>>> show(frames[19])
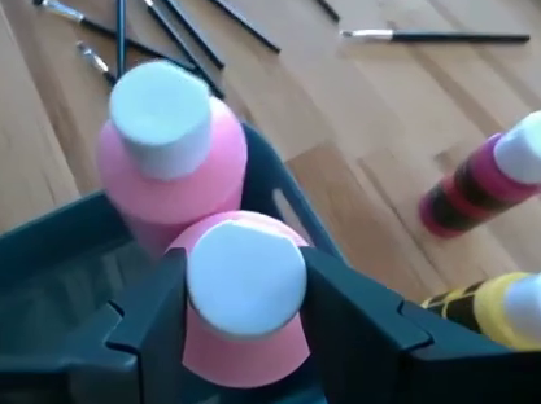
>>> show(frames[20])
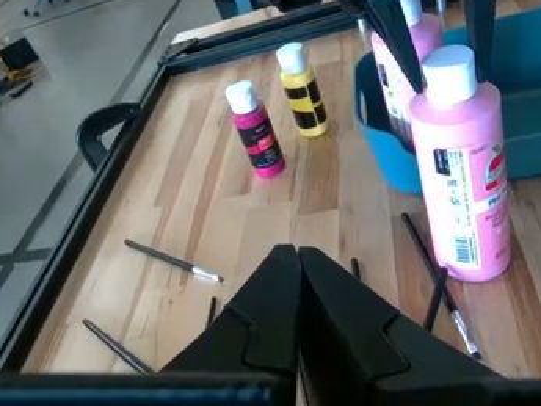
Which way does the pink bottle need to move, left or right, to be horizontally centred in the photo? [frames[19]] right
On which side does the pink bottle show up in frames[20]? right
